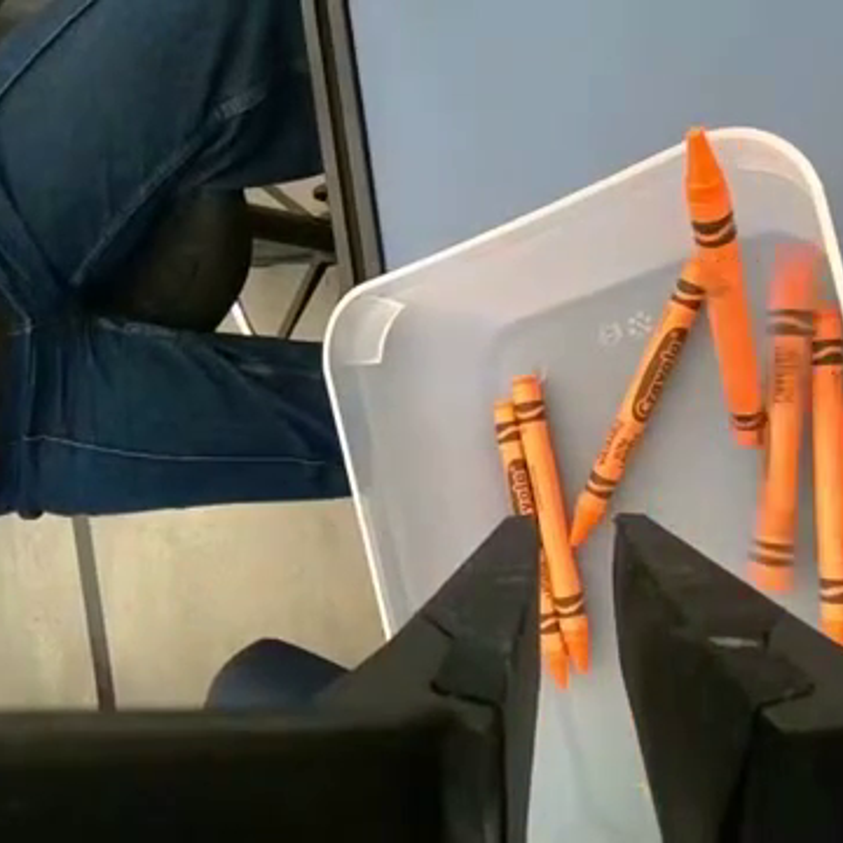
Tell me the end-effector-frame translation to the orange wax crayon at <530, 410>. Left 0.4 cm, down 2.5 cm and forward 12.7 cm
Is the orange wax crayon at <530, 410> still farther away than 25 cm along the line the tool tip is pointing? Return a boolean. False
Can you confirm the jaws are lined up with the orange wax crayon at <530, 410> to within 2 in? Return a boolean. True
